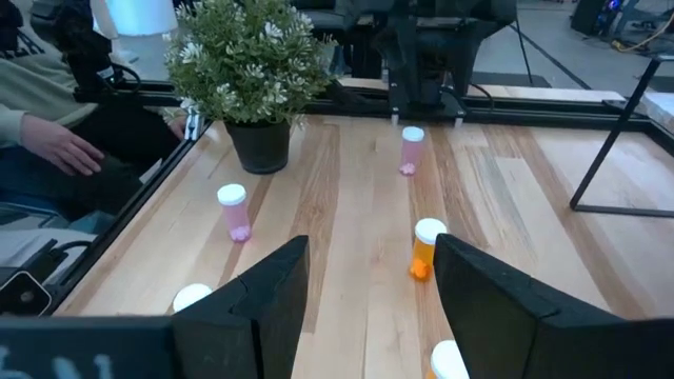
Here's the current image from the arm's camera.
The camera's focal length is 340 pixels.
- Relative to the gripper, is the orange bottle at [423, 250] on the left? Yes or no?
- No
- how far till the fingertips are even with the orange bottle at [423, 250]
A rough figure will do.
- Approx. 0.17 m
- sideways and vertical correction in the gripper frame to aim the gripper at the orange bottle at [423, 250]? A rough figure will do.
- Right 0.06 m, down 0.10 m
